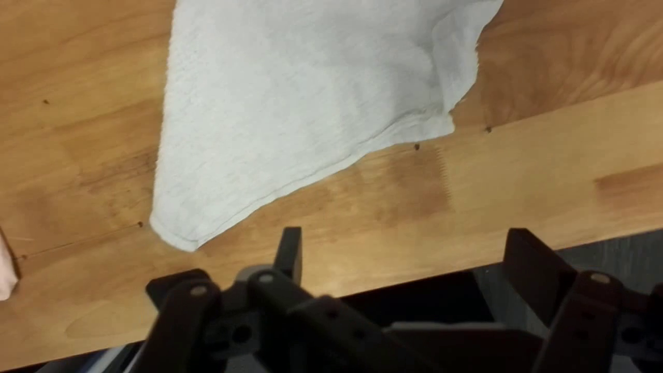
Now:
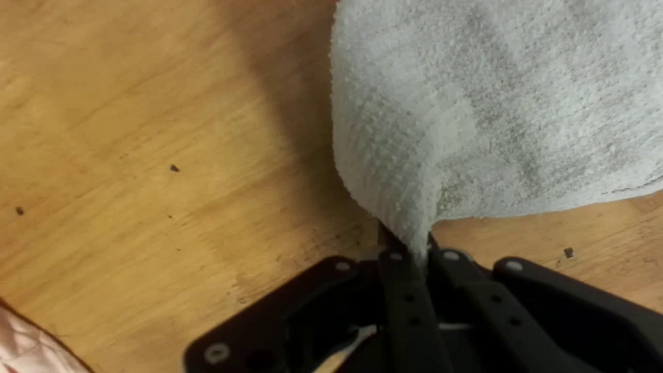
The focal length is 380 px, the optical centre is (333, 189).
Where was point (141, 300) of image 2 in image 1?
[23, 174]
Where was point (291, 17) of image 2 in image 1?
[109, 35]
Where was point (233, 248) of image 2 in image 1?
[78, 153]
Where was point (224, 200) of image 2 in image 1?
[73, 124]
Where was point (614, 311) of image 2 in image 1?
on the gripper
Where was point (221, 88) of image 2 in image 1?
[72, 63]
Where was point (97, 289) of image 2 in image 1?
out of view
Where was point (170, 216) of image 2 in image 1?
[42, 127]
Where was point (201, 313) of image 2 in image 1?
[58, 188]
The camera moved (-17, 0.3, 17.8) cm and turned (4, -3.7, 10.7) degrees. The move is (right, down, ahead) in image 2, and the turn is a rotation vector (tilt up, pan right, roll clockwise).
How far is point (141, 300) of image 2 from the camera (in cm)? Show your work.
Same point in image 1: (23, 174)
Lens distortion: small
Corrected for the turn = (23, 174) rotated by (-4, 3.7, -10.7) degrees = (65, 254)
Parallax in x = 65 - 141 = -76 px
Pixels from centre = 65 - 333 = -268 px
Depth = (focal length * move right - pixels from centre * move ahead) / parallax = (380 * (-17) - (-268) * 17.8) / (-76) = (-6460 - (-4770.4)) / (-76) = -1689.6 / (-76) = 22.2 cm
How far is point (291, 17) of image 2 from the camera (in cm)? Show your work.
Same point in image 1: (109, 35)
Lens distortion: small
Corrected for the turn = (109, 35) rotated by (-4, 3.7, -10.7) degrees = (124, 109)
Parallax in x = 124 - 291 = -167 px
Pixels from centre = 124 - 333 = -209 px
Depth = (focal length * move right - pixels from centre * move ahead) / parallax = (380 * (-17) - (-209) * 17.8) / (-167) = (-6460 - (-3720.2)) / (-167) = -2739.8 / (-167) = 16.4 cm
